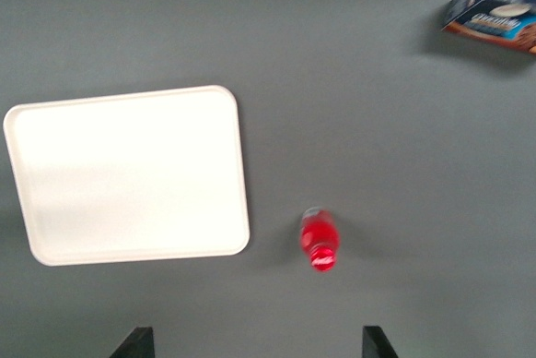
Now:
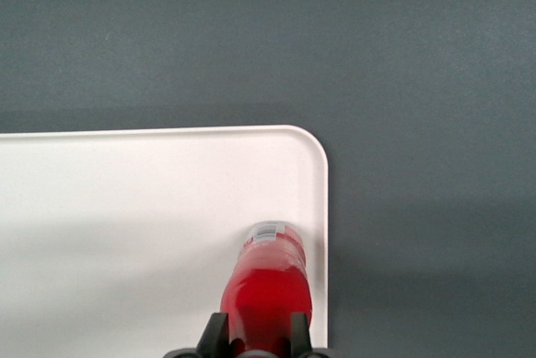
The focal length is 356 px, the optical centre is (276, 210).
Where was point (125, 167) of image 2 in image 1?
[130, 105]
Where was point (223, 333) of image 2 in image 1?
on the gripper
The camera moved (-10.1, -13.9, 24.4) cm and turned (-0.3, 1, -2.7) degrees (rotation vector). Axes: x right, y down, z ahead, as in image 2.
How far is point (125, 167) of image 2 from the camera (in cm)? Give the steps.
Match in image 1: (130, 105)
Lens distortion: small
Corrected for the turn = (130, 105) rotated by (0.3, -1, 2.7) degrees = (128, 95)
Shift in y = 95 - 167 = -72 px
Pixels from centre = 95 - 210 = -115 px
Depth = (focal length * move down - pixels from centre * move ahead) / shift = (356 * (-13.9) - (-115) * 24.4) / (-72) = (-4948.4 - (-2806)) / (-72) = -2142.4 / (-72) = 29.8 cm
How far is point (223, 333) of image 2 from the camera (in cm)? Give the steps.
Match in image 1: it moves with the camera, so can't triangulate
Depth by eye ≈ 13.9 cm
